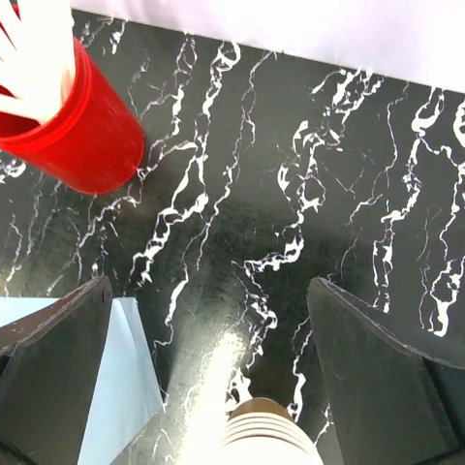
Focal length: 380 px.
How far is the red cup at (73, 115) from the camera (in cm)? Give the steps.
Physical size ≈ 9.9 cm
Opposite edges: (18, 156), (112, 88)
Apparent size = sqrt((112 - 18)^2 + (156 - 88)^2) = 116 px
Depth = focal length * physical size / apparent size = 380 * 9.9 / 116 = 32.4 cm
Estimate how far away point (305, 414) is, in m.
0.358
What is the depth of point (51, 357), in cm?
9.4
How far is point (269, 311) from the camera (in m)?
0.375
